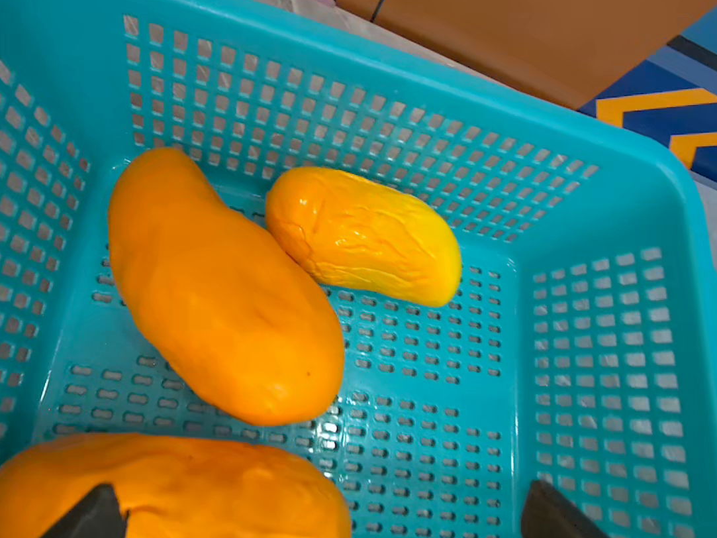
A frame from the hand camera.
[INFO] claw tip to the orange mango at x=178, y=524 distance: 98 mm
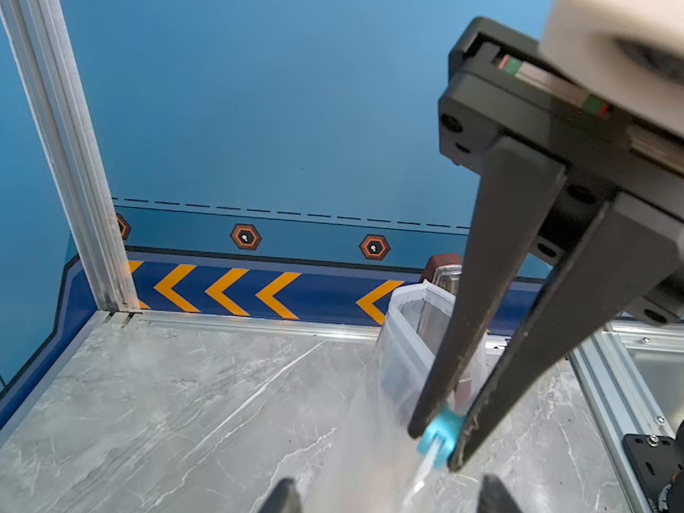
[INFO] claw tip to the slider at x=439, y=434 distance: 28 mm
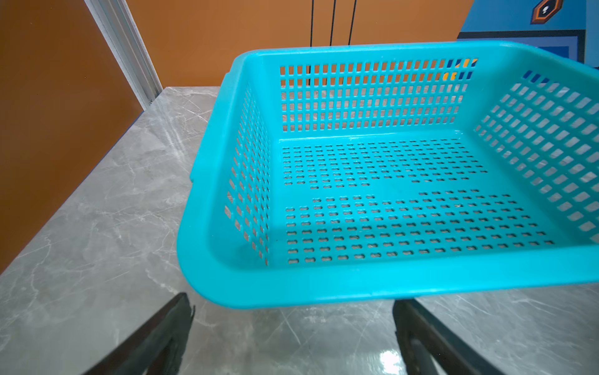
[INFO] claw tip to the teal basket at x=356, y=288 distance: 33 mm
